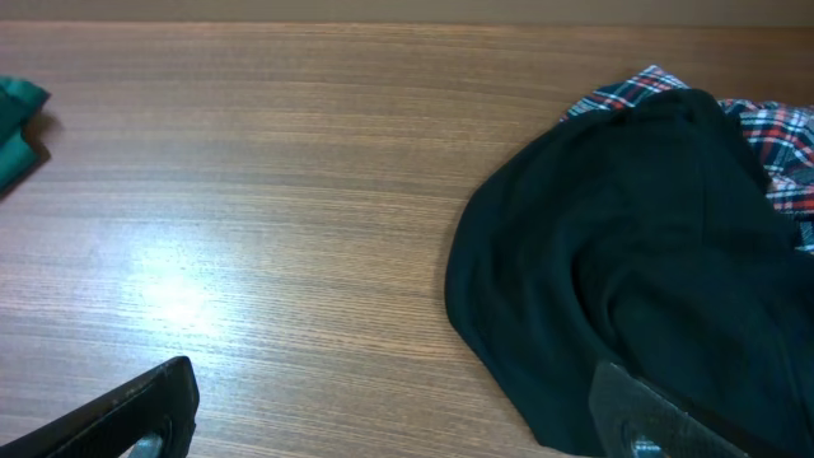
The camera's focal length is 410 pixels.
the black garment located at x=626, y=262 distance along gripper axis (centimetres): 16.4
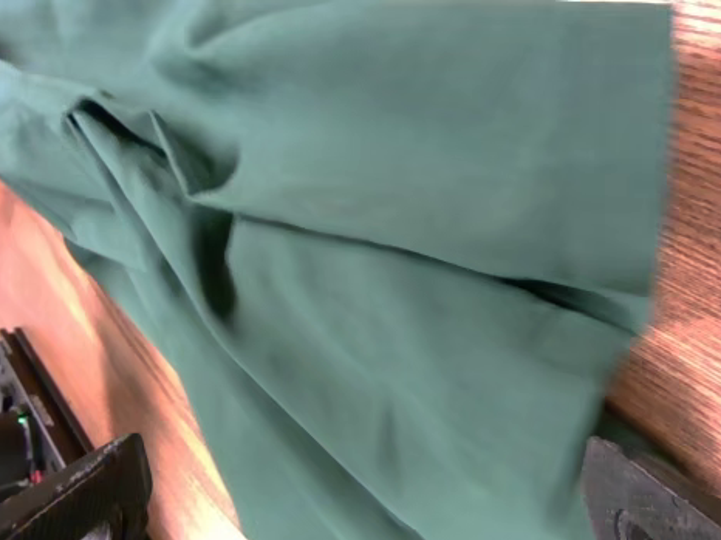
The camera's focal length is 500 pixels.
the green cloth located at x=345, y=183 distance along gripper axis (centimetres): 12.6
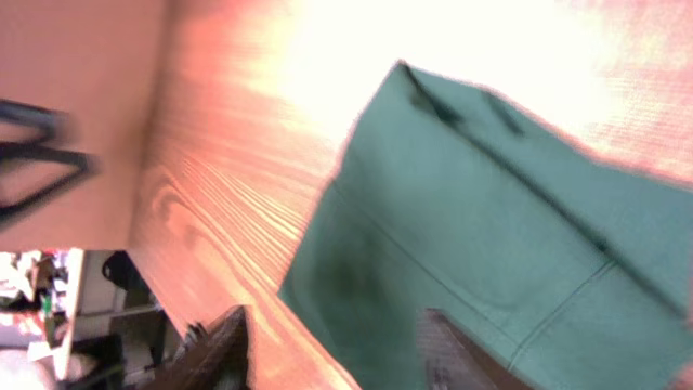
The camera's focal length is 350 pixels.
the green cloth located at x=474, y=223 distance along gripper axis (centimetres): 14.0
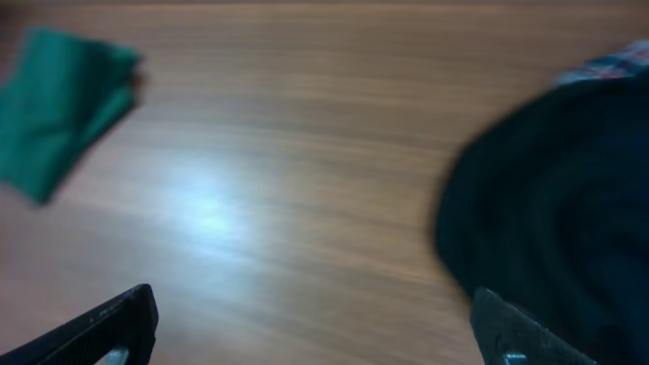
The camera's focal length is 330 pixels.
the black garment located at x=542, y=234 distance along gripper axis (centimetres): 14.2
